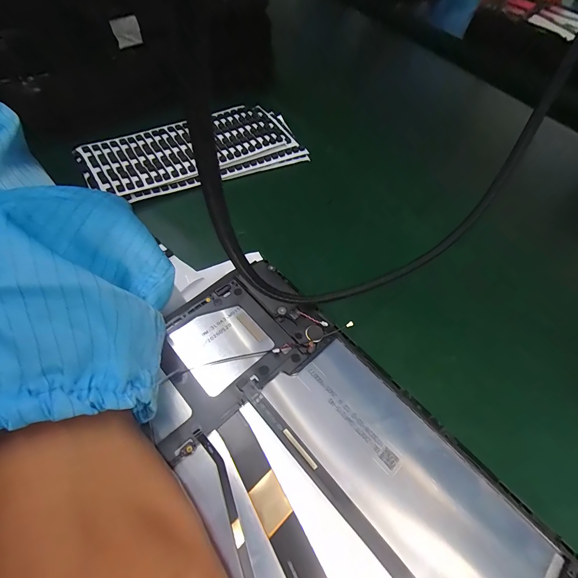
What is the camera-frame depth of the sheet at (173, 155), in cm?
27.0
